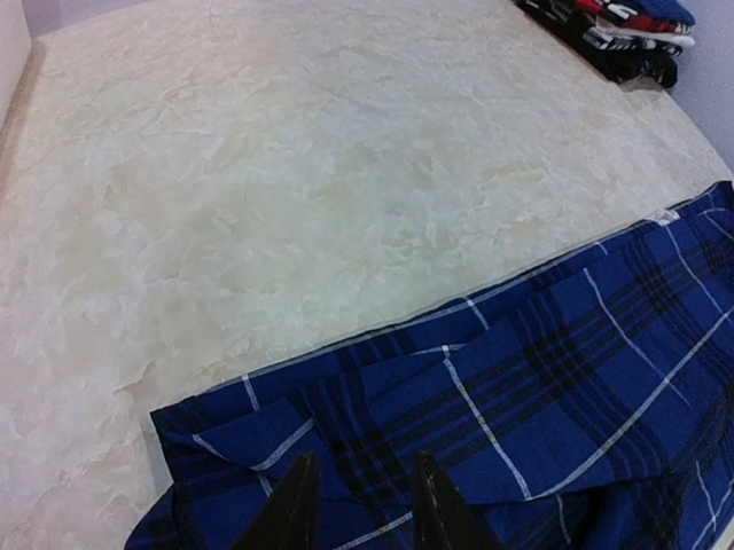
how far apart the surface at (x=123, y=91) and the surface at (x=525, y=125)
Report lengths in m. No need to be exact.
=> 0.36
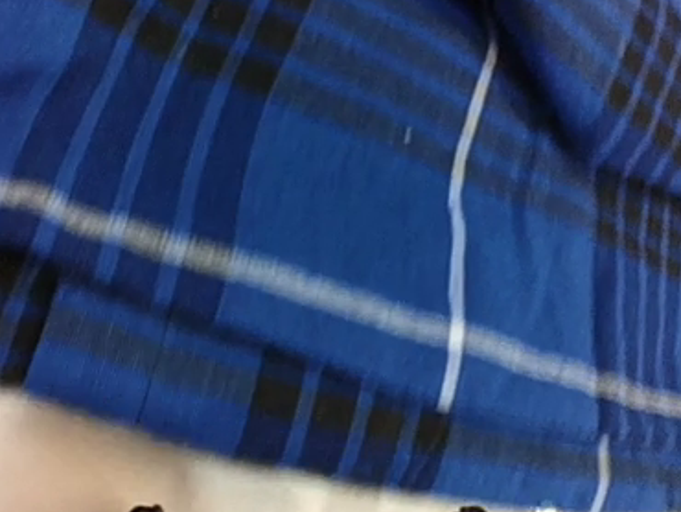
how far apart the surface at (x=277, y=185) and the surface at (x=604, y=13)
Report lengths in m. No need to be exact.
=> 0.08
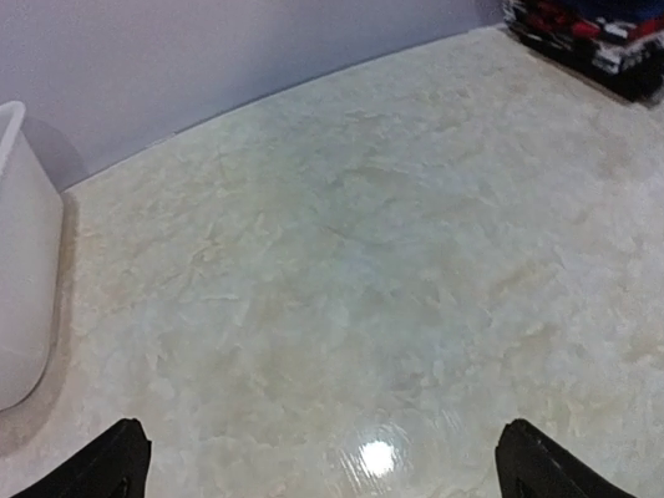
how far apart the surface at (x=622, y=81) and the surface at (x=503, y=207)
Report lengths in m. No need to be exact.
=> 0.28
